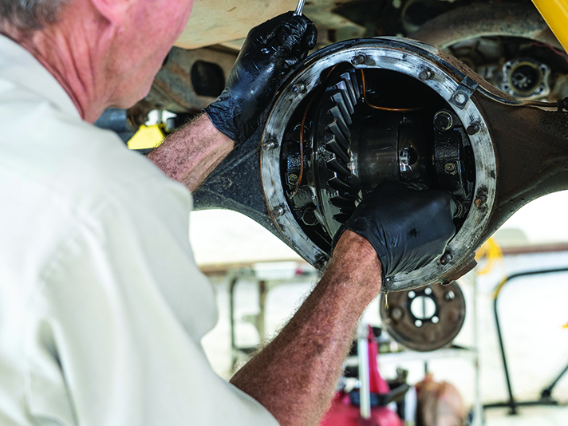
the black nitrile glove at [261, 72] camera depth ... 47.2 in
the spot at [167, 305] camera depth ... 30.8 in
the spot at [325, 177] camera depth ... 45.1 in
